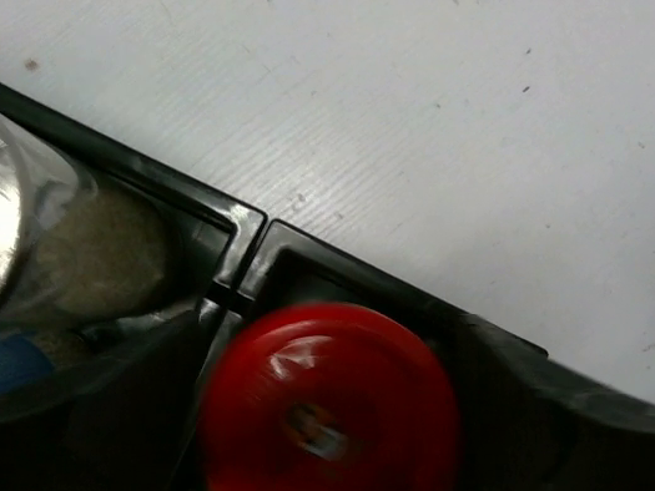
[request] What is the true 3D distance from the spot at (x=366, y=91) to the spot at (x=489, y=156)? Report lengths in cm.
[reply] 7.7 cm
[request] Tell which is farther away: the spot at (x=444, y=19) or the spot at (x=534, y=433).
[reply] The spot at (x=444, y=19)
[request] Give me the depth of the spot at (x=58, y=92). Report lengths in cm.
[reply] 26.4 cm
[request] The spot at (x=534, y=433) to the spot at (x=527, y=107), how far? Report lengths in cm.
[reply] 22.9 cm
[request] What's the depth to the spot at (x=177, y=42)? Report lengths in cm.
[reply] 26.9 cm
